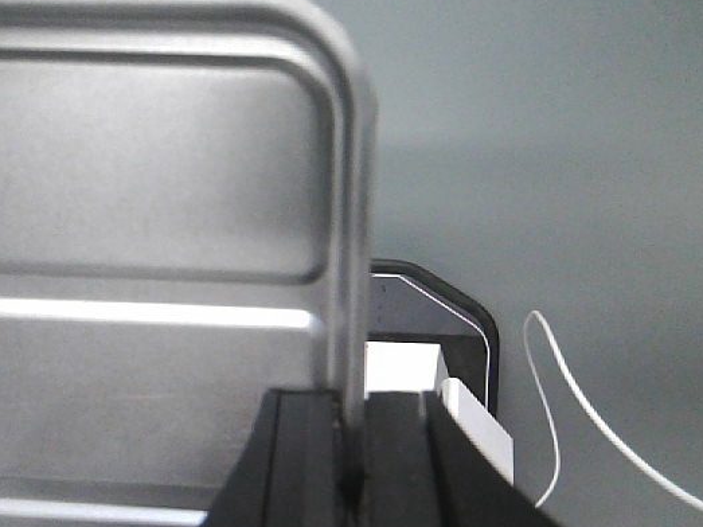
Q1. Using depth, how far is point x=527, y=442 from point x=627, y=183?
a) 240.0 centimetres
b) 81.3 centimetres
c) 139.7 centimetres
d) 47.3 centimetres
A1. d

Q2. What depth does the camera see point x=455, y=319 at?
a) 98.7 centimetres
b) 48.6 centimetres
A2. a

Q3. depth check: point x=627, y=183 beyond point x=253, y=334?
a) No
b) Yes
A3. b

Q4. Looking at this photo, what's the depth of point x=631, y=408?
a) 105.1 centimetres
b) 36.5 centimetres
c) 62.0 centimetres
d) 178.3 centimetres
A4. a

